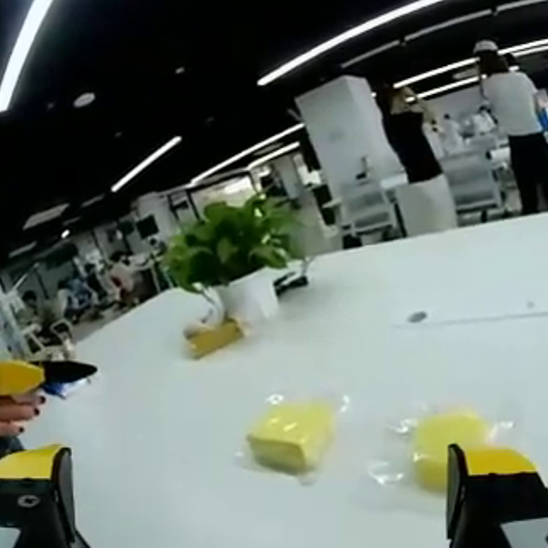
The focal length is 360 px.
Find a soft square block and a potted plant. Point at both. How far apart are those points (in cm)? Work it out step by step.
Soft square block: at (288, 439), depth ~ 37.8 cm
Potted plant: at (220, 256), depth ~ 78.3 cm
Difference across the image ~ 27.3 cm
Depth difference = 78.3 - 37.8 = 40.5 cm
Total distance = sqrt(difference across the image**2 + depth difference**2) = sqrt(27.3**2 + 40.5**2) = 48.8 cm
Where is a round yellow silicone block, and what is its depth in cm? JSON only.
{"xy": [463, 428], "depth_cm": 27.9}
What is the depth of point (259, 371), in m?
0.666
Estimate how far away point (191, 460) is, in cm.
46.8
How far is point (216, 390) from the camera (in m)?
0.654
